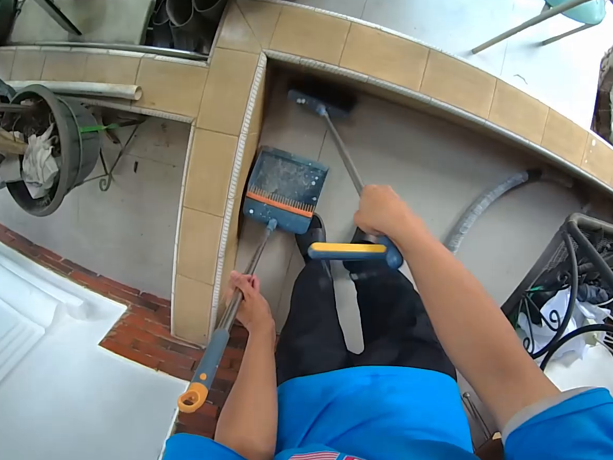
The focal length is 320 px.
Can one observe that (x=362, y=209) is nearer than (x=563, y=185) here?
Yes

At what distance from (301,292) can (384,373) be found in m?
0.37

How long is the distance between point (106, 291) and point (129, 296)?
117 millimetres

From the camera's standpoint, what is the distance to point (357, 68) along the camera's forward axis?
0.82 meters

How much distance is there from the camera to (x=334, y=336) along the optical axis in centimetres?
63.8

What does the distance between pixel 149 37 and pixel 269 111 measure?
55.3 centimetres

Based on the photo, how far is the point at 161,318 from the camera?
120.8 centimetres

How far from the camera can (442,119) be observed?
0.92 meters

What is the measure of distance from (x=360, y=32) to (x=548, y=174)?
0.93 metres

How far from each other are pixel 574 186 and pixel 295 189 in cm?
120.1

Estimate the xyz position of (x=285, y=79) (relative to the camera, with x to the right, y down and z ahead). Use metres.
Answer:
(-0.074, -0.503, 0.997)

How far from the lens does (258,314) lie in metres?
0.54

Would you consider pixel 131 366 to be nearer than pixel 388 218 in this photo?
No

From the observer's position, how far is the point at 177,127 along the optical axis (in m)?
1.07

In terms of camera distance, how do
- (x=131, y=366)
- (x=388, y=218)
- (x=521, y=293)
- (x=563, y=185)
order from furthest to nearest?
(x=563, y=185)
(x=131, y=366)
(x=521, y=293)
(x=388, y=218)

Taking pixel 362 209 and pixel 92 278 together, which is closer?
pixel 362 209

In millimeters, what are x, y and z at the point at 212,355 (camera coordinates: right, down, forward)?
(-119, 161, 376)

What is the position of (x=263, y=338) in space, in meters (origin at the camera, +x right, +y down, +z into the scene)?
(-0.073, 0.183, 0.520)

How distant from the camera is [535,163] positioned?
93.4 centimetres

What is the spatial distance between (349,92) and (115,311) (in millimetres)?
1217

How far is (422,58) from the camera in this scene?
79.6cm

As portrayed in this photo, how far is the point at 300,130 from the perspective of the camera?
1.05 m

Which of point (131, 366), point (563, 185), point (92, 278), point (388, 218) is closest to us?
point (388, 218)
